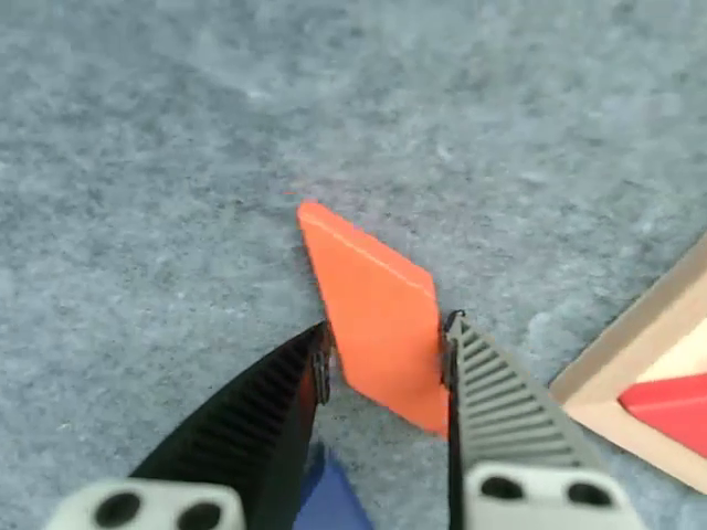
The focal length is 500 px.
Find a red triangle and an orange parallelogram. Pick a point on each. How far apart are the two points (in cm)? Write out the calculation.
Red triangle: at (671, 405), depth ≈ 12.7 cm
Orange parallelogram: at (379, 298), depth ≈ 11.8 cm
Offset in the image plane ≈ 7.9 cm
Depth offset = 12.7 - 11.8 = 0.9 cm
Total distance = √(offset in the image plane² + depth offset²) = √(7.9² + 0.9²) = 8.0 cm
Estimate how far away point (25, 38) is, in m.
0.099
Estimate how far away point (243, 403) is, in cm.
9.8
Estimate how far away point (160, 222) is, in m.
0.117
